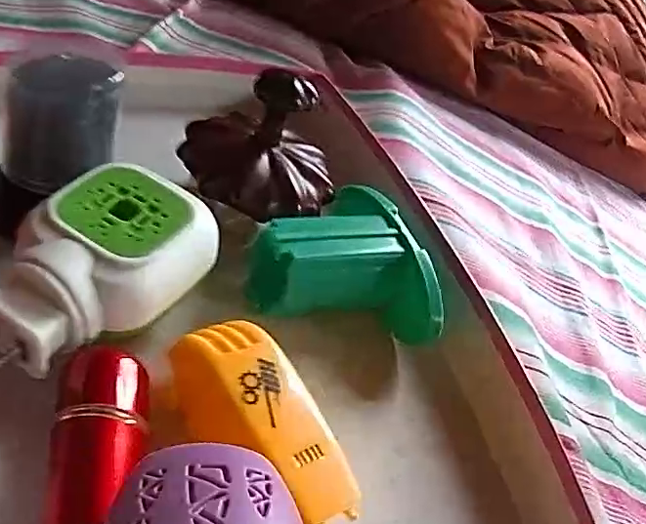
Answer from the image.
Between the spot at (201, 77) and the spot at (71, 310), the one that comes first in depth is the spot at (71, 310).
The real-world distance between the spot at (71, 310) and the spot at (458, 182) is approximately twenty-eight centimetres.
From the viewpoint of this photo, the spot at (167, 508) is nine centimetres away.
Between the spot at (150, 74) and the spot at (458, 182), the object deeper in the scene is the spot at (458, 182).
